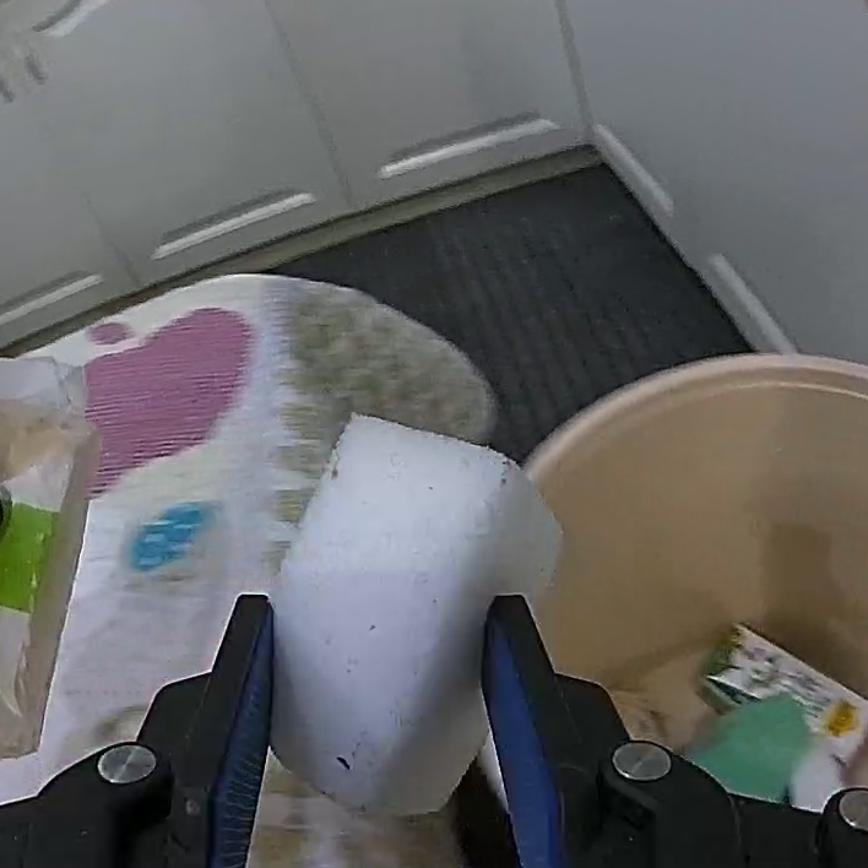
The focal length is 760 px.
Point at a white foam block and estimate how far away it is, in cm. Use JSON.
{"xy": [417, 524], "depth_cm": 10.9}
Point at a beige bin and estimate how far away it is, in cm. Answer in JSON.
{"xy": [825, 508], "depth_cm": 36.3}
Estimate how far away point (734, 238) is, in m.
0.80
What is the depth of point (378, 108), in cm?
126.3
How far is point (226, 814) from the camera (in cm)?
7.6
